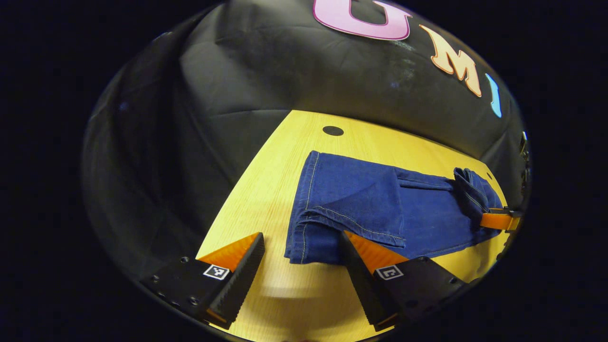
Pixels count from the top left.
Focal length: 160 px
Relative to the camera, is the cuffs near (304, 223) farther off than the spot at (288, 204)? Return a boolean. False
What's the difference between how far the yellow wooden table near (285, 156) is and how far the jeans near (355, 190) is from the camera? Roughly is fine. 2 inches.
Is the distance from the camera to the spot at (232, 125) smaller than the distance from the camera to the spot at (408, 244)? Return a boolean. False
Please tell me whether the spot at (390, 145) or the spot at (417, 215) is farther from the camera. The spot at (390, 145).
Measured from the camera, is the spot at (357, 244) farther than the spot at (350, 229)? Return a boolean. False
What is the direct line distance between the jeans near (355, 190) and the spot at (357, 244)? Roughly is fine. 4 inches.
